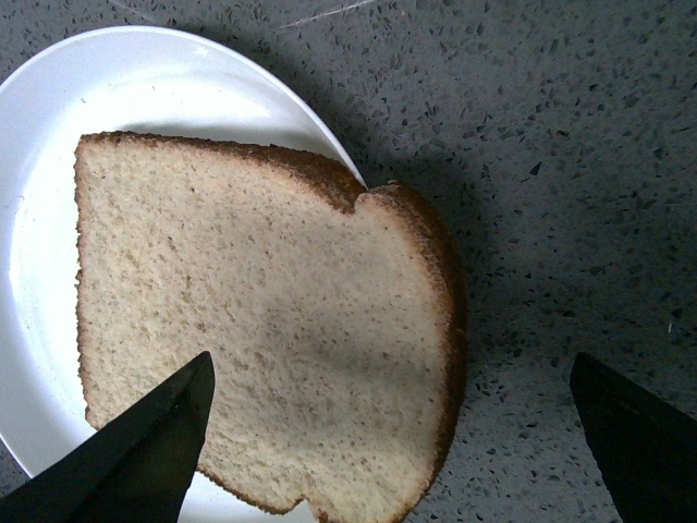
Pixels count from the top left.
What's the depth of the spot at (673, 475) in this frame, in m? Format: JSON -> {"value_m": 0.073}
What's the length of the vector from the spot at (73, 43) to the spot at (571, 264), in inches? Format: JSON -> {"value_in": 6.4}
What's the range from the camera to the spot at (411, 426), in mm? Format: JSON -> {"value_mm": 103}
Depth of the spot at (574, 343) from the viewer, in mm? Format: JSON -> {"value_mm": 121}
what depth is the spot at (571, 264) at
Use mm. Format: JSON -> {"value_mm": 118}
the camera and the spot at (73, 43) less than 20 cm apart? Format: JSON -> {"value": true}
